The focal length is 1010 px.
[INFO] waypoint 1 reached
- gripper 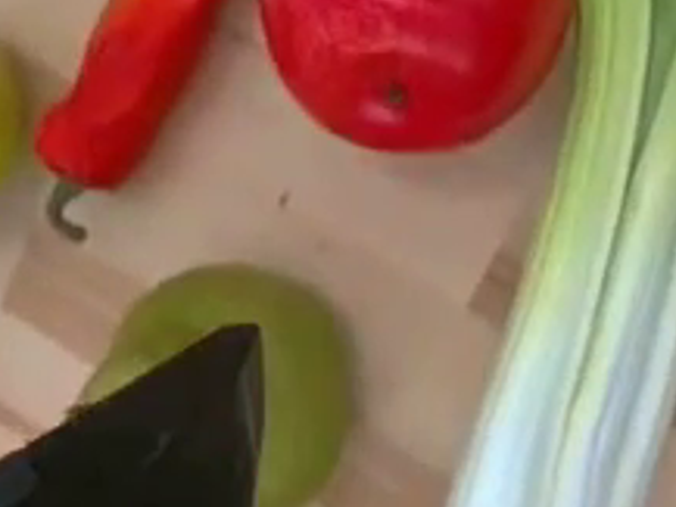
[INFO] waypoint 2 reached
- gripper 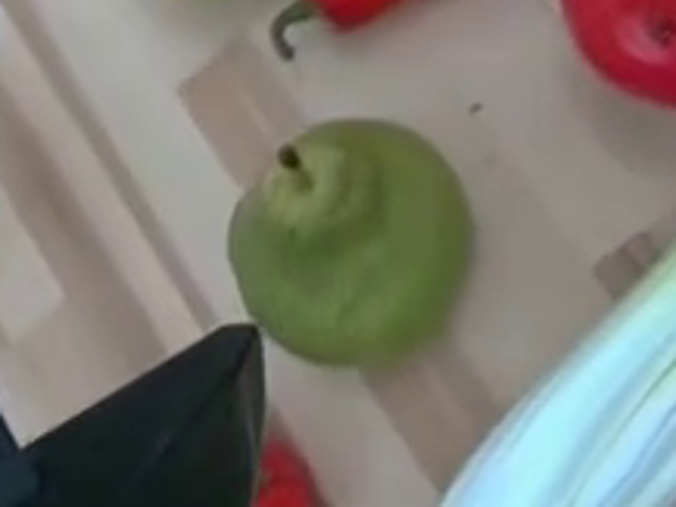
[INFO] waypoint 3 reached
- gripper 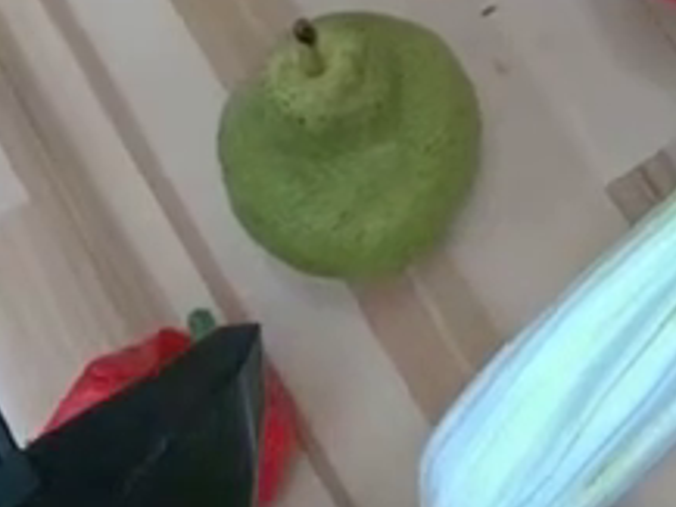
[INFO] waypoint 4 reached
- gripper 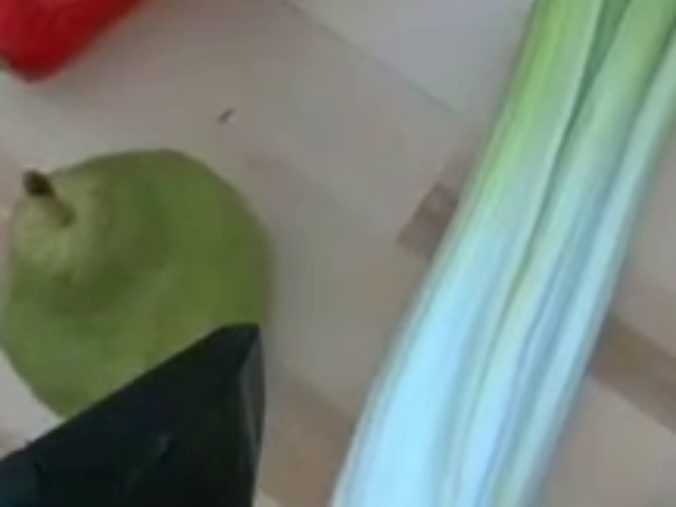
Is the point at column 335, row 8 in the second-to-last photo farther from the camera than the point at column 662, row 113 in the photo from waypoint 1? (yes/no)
Yes.
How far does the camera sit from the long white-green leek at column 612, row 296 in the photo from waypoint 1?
269 millimeters.
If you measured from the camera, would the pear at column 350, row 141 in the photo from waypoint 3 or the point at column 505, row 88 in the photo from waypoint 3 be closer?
The pear at column 350, row 141 in the photo from waypoint 3.
